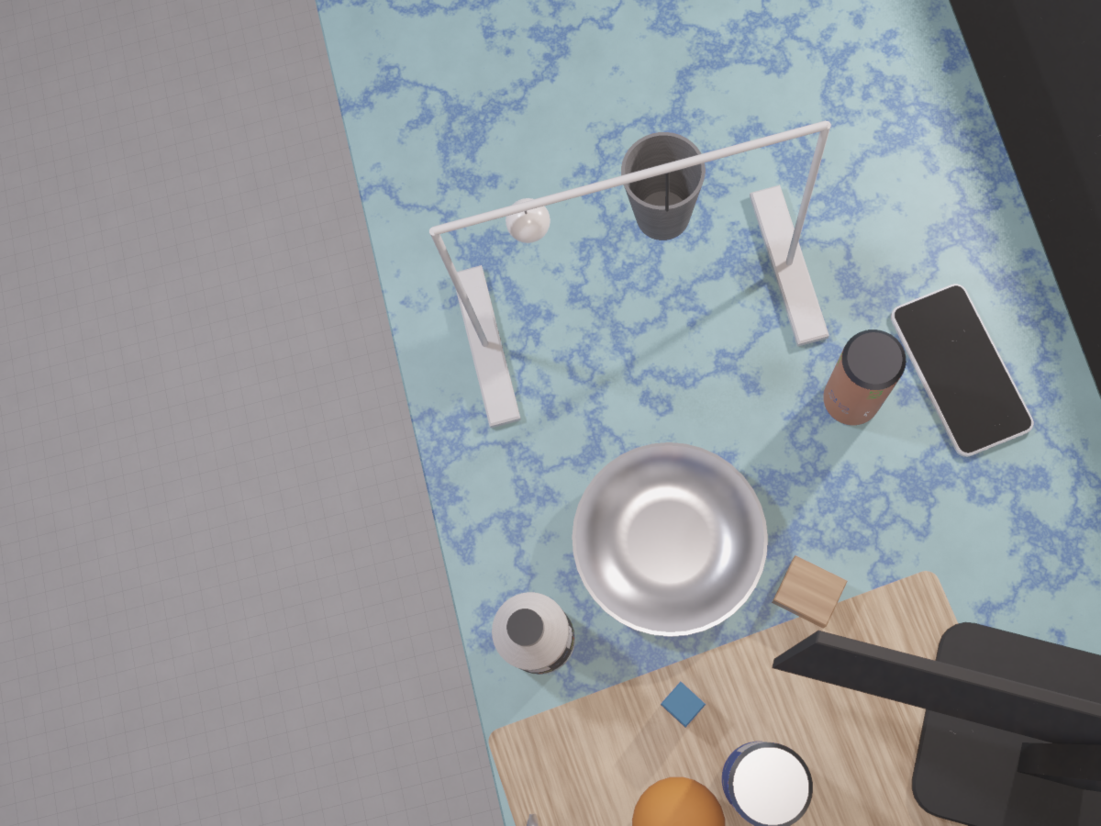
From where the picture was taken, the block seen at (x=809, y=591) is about 43.9 in away.
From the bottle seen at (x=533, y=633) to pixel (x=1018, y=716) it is 14.6 in.
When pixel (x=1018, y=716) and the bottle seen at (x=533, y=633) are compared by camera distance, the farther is the bottle seen at (x=533, y=633).
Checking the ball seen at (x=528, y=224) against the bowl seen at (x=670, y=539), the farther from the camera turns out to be the bowl.
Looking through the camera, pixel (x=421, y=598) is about 78.0 in away.
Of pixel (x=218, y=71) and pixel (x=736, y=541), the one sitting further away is pixel (x=218, y=71).
